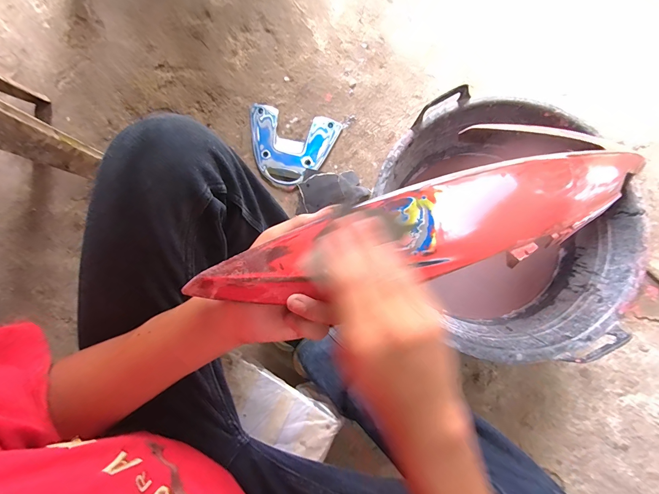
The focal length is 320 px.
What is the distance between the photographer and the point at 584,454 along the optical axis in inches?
26.12

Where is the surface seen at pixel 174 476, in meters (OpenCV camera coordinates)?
(-0.137, 0.202, 0.279)

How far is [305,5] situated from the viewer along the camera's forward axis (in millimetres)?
834

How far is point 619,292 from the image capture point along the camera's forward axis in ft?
1.77

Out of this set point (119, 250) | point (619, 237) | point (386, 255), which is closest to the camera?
point (386, 255)

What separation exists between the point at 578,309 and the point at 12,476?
741 mm

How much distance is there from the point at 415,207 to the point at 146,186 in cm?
23.1

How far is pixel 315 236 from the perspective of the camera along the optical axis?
10.06 inches

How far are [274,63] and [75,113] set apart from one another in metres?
0.50

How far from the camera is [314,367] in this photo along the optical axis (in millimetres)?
566

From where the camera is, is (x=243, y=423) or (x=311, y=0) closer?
(x=243, y=423)

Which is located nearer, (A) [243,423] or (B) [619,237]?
(A) [243,423]

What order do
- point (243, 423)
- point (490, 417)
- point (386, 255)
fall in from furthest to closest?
point (490, 417) > point (243, 423) > point (386, 255)

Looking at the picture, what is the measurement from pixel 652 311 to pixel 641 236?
308 millimetres

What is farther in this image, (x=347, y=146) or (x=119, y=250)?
(x=347, y=146)

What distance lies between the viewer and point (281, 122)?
2.472 ft

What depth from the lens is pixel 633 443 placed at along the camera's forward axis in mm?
667

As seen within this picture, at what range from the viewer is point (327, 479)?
0.36m

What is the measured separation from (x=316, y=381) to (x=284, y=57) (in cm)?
76.0

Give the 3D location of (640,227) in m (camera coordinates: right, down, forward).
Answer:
(0.541, -0.033, 0.553)

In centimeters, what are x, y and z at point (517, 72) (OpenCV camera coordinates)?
(47.3, -43.9, 80.2)

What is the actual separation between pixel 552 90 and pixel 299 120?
2.082ft

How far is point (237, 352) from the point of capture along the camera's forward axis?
53.9cm
